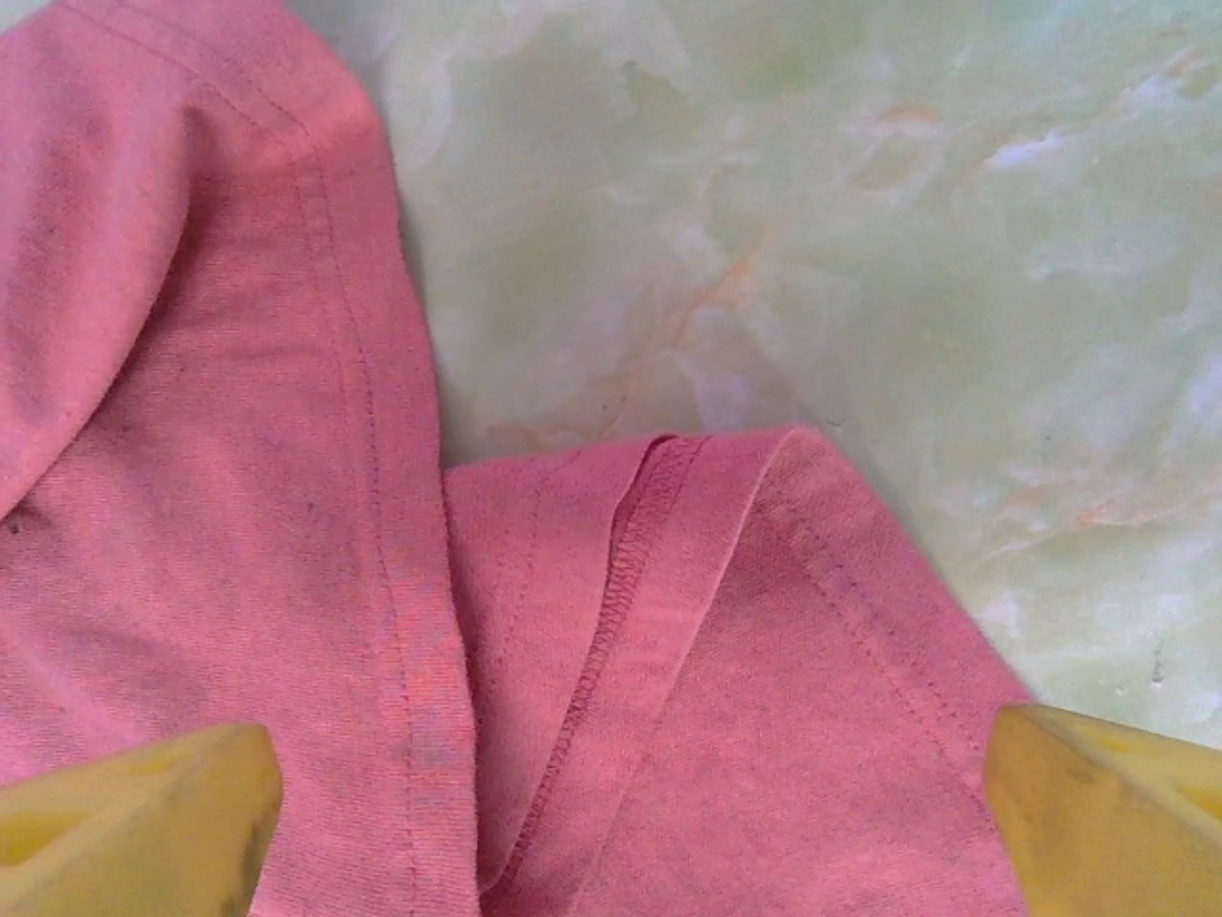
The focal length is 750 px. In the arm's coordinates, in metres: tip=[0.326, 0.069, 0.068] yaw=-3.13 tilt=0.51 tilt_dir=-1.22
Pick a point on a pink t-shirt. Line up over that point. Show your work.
Pink t-shirt: at (646, 677)
Spot straight below the gripper: (680, 655)
Gap right in the image ~ -0.007 m
Gap up in the image ~ -0.005 m
Image right, in the arm's axes = (cos(yaw), sin(yaw)) = (cos(-3.13), sin(-3.13)) = (-1.000, -0.012)
Image up, in the arm's axes = (-sin(yaw), cos(yaw)) = (0.012, -1.000)
Move = gap right * image right + gap up * image up = -0.007 * (-1.000, -0.012) + (-0.005) * (0.012, -1.000) = (0.007, 0.005) m
New position = tip + move = (0.326, 0.069) + (0.007, 0.005) = (0.333, 0.074) m
Distance to move = sqrt(0.007**2 + 0.005**2) = 0.009 m
Lined up before moving (within 0.02 m)? 0.009 < 0.02, so yes
